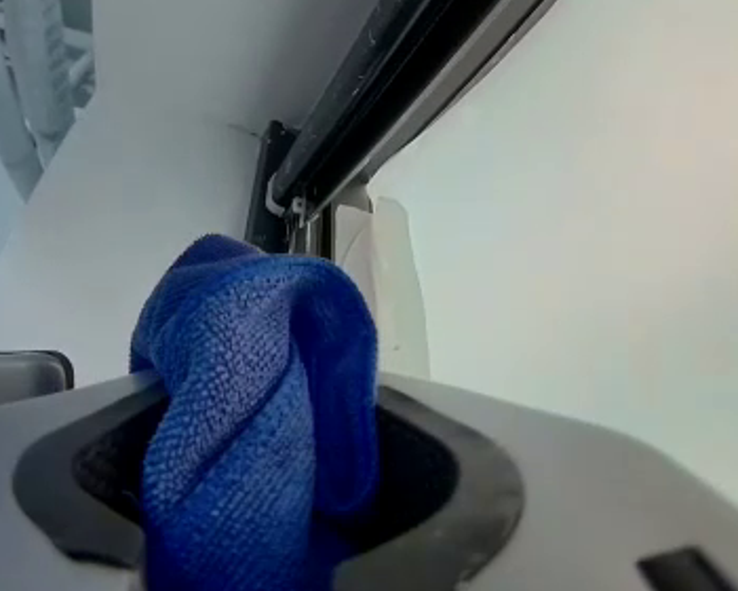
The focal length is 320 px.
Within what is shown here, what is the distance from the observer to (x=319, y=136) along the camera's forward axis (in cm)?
23.0

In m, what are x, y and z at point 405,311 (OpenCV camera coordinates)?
(0.030, 0.013, 0.279)

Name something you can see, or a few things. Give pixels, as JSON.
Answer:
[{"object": "cloth", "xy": [247, 471]}]

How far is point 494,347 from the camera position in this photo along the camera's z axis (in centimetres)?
21.1

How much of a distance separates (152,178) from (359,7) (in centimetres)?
29.9

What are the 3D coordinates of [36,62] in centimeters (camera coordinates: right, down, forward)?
(-62.7, -42.8, 27.9)

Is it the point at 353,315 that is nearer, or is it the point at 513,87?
the point at 353,315

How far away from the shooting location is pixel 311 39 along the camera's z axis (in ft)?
0.859

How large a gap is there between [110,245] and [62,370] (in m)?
0.212

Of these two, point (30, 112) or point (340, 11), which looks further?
point (30, 112)

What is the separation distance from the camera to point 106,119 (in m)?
0.260

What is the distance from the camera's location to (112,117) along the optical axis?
26.6cm

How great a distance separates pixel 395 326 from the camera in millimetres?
287

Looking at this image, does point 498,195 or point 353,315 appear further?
point 498,195

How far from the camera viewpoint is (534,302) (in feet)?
0.634

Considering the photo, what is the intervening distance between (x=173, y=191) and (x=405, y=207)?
257 millimetres

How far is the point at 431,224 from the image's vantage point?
10.62 inches

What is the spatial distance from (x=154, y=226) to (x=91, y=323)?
122 mm
